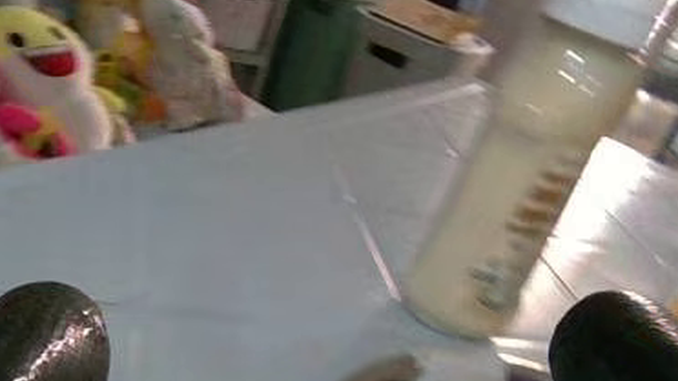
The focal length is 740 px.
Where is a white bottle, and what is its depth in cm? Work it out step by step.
Pixel: (567, 86)
Edge pixels: (486, 127), (579, 178)
Size in the image = sqrt((579 - 486)^2 + (178 - 127)^2) = 106 px
Actual size: about 3.6 cm
Distance = focal length * actual size / size in the image = 740 * 3.6 / 106 = 25.1 cm
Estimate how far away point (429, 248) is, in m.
0.285
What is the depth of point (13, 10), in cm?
84.0
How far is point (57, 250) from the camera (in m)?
0.252
